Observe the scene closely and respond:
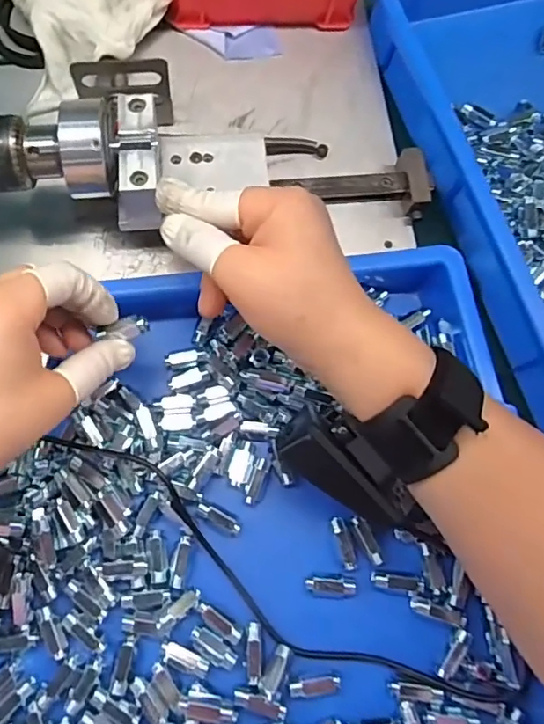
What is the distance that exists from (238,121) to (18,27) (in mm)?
190

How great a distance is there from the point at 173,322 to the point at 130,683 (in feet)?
0.667

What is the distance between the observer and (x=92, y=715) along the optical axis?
1.004 ft

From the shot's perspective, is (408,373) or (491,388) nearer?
(408,373)

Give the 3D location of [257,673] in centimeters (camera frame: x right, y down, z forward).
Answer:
(-1.1, 16.4, 31.8)

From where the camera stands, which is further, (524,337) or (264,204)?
(524,337)

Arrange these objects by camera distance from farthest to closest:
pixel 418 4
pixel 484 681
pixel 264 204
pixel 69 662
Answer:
pixel 418 4 → pixel 484 681 → pixel 69 662 → pixel 264 204

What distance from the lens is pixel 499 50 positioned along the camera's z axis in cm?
43.6

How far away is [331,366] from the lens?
0.850 ft

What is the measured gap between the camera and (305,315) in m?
0.245

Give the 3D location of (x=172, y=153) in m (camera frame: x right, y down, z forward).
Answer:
(-0.065, -0.133, 0.326)

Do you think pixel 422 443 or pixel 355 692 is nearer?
pixel 422 443

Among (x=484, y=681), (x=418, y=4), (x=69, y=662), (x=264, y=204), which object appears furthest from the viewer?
(x=418, y=4)

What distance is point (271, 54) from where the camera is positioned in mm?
385

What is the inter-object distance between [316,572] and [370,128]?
11.56 inches

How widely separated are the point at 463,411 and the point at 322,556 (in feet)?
0.466

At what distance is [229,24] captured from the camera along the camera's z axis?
0.386 m

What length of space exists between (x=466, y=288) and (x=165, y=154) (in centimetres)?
20.4

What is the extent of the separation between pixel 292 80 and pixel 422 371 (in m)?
0.252

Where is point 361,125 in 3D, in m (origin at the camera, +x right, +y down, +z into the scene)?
(0.062, -0.172, 0.381)

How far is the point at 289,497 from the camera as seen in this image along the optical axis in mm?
346

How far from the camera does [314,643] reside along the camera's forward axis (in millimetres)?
330

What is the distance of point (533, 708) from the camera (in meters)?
0.328
